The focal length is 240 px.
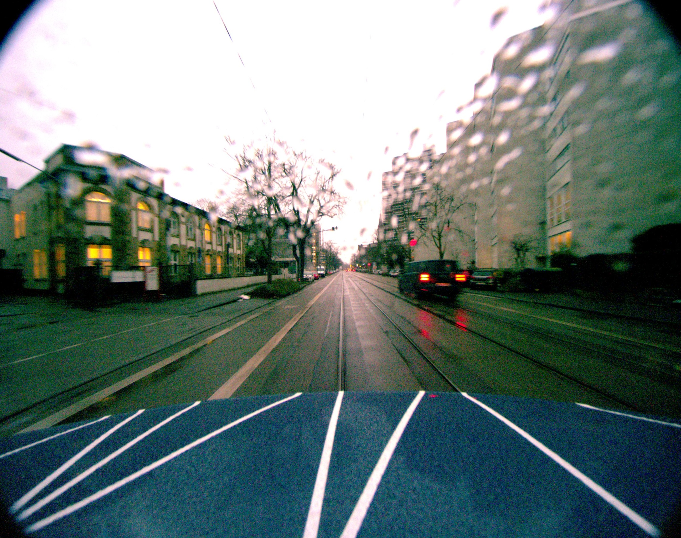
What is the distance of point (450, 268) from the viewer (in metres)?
9.87

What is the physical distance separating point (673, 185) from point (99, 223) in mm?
37769

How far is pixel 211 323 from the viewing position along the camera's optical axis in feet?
27.7

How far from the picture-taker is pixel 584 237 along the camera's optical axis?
1758 cm

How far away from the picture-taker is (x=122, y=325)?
771 cm

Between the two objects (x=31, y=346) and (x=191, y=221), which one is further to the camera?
(x=191, y=221)

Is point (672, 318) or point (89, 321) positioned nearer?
point (672, 318)

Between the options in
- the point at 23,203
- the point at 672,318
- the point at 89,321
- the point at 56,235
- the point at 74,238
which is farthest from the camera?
the point at 23,203

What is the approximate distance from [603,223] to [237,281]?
91.6 feet

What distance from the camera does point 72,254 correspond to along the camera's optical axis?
1504cm

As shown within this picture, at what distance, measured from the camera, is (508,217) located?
2557 cm

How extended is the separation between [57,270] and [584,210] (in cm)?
3761

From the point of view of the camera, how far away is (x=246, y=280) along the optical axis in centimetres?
2187

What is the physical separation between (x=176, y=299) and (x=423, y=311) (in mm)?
13426

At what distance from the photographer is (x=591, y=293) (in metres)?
10.8

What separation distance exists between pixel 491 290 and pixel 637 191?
11798 mm

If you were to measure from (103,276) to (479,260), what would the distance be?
1428 inches

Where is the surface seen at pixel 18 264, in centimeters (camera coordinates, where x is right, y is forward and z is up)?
(-2971, 2197, 63)

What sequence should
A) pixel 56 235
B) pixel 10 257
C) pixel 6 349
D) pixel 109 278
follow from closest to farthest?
pixel 6 349 < pixel 109 278 < pixel 56 235 < pixel 10 257

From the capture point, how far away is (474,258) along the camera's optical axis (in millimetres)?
38340

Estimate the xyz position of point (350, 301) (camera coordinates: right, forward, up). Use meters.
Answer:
(0.47, 12.72, -1.59)

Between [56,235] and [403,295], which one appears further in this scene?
[56,235]

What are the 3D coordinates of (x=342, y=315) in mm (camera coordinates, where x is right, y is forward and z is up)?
(36, 8836, -1629)
